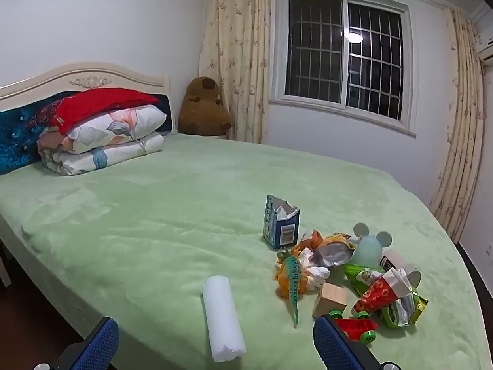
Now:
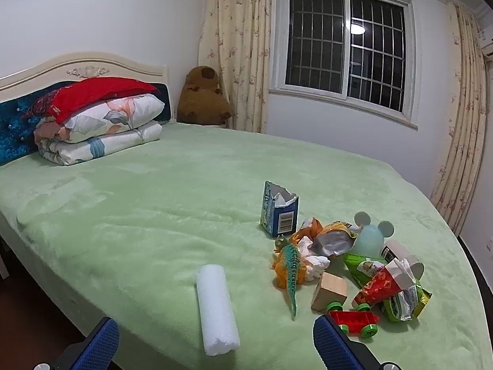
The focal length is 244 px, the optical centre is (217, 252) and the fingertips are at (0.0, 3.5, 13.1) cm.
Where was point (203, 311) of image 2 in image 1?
[210, 320]
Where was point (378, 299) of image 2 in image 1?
[376, 307]
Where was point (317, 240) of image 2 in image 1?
[318, 251]
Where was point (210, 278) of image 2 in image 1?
[216, 289]
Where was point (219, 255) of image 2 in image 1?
[224, 266]
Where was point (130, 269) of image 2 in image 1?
[138, 280]
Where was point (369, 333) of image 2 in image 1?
[368, 339]
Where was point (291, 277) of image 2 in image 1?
[293, 287]
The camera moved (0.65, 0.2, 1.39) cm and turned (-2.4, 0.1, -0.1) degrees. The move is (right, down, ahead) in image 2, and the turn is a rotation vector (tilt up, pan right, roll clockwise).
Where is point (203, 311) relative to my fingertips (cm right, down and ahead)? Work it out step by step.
Same point in image 1: (210, 320)
Lens distortion: small
With the camera's turn undone = (210, 320) rotated by (2.4, -0.1, 0.1) degrees = (210, 309)
Disparity in x = 210 − 203 = 7 px, too small to triangulate
Estimated depth ≈ 25.3 cm
Right of the camera ≈ -1.4 cm
Down from the camera ≈ 6.3 cm
Offset = (right, down, depth) − fingertips = (-1.4, 6.3, 25.3) − (0.0, 3.5, 13.1) = (-1.4, 2.8, 12.2) cm
Between the fingers? no
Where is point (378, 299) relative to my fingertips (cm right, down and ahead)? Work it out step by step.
Same point in image 1: (376, 307)
Lens distortion: too large to triangulate
Estimated depth ≈ 23.7 cm
Right of the camera ≈ 18.9 cm
Down from the camera ≈ 5.5 cm
Offset = (right, down, depth) − fingertips = (18.9, 5.5, 23.7) − (0.0, 3.5, 13.1) = (18.9, 2.0, 10.6) cm
Between the fingers? no
